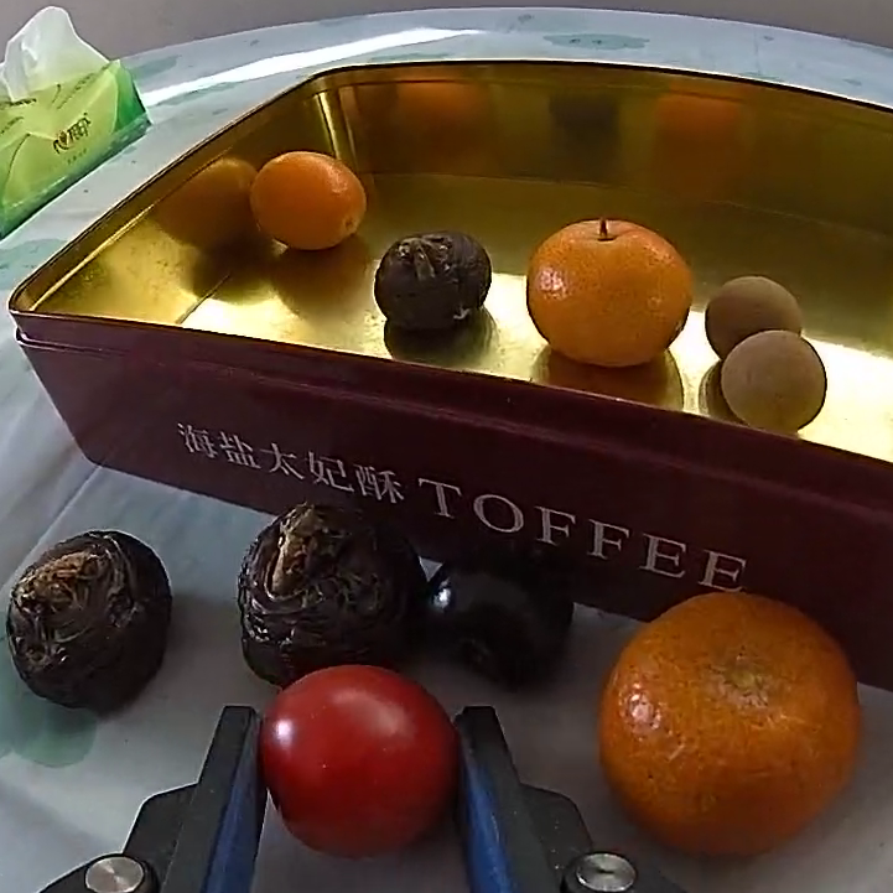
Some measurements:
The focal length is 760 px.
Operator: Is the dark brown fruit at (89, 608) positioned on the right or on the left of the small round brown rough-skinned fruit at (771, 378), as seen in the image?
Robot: left
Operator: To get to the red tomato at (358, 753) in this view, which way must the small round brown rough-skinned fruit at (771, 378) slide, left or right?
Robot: left
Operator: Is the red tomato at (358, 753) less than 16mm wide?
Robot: no
